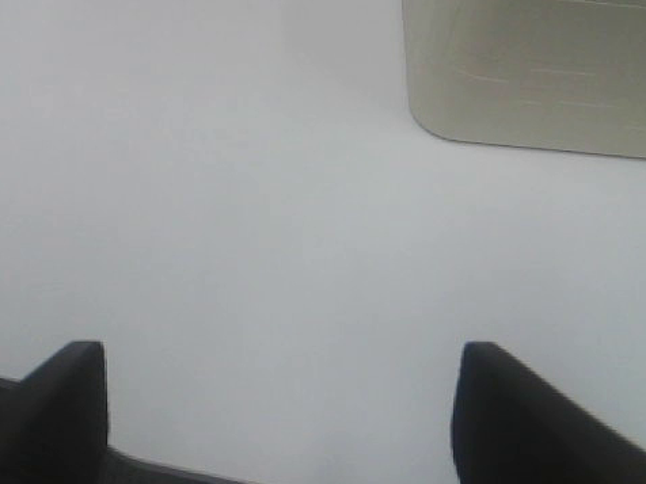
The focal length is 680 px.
dist pixel (269, 416) to pixel (326, 77) (m) = 0.202
pixel (301, 384) z-depth (m) = 0.289
distance from camera to pixel (249, 233) (m) = 0.326
pixel (326, 77) or pixel (513, 10) in front = pixel (513, 10)
